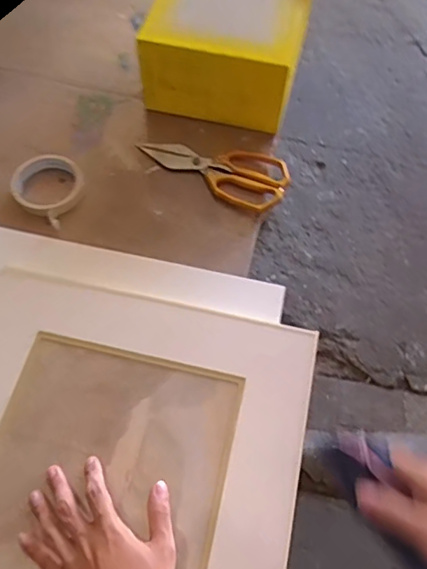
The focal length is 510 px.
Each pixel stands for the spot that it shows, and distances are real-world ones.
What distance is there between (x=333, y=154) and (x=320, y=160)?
0.190ft

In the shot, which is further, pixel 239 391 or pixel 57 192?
pixel 57 192

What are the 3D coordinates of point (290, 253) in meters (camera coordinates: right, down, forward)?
(0.239, -0.098, 1.559)

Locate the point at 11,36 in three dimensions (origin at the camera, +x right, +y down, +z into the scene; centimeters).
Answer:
(-35.2, -43.2, 87.6)

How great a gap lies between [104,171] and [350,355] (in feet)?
3.09

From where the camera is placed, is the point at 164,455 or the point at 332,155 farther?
the point at 332,155

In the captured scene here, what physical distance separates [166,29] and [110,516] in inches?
23.86

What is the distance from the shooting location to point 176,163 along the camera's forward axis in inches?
28.65

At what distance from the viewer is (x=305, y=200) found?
1.64m

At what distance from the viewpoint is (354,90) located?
1885mm

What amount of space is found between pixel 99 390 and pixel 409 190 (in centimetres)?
141.7

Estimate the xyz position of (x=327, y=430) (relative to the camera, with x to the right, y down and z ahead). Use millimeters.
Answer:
(289, 367, 1286)

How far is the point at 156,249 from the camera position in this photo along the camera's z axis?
663 millimetres

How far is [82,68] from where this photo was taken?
2.736ft

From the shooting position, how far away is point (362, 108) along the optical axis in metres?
1.84

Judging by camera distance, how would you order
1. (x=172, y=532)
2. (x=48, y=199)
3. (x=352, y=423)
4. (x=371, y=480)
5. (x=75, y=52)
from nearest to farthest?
(x=371, y=480) < (x=172, y=532) < (x=48, y=199) < (x=75, y=52) < (x=352, y=423)

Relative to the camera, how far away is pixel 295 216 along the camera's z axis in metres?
1.61

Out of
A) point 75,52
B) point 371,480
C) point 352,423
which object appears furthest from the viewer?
point 352,423

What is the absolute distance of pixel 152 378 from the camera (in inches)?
22.51

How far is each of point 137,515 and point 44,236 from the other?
35.8cm

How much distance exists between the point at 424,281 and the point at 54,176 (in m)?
1.19

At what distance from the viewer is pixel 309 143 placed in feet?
5.73

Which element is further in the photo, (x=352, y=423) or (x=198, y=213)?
(x=352, y=423)
